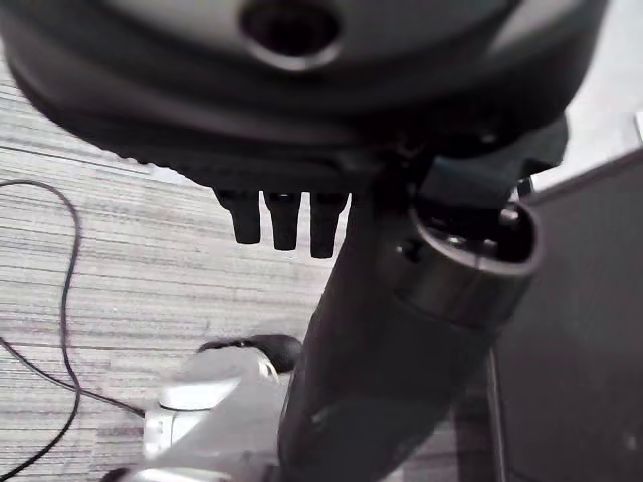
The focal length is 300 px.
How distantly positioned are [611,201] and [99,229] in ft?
2.583

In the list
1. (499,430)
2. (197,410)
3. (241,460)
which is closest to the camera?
(241,460)

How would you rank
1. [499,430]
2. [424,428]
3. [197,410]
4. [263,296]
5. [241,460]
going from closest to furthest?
[424,428] → [241,460] → [197,410] → [499,430] → [263,296]

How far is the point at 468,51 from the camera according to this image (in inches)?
1.65

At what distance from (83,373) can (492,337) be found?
2.194 ft

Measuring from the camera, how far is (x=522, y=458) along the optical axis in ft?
1.447

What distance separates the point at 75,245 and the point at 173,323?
22.4cm

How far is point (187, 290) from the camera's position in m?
0.584

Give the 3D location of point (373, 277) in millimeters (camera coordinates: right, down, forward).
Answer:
(10, 5, 63)

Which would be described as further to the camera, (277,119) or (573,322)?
(573,322)

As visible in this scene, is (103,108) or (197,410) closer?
(103,108)

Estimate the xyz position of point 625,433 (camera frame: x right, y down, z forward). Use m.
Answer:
(0.332, 0.197, 0.326)

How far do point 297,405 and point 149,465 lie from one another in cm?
9.4

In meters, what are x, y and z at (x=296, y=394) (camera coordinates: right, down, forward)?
(-0.008, 0.042, 0.090)

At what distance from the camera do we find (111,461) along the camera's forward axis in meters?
0.511

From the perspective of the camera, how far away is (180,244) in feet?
1.959

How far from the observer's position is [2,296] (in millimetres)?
508

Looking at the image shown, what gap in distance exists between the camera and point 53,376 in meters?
0.508

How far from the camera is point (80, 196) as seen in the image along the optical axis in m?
0.567

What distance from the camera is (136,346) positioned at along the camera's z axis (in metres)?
0.551

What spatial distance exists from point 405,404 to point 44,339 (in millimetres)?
672

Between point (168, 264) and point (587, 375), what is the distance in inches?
26.37
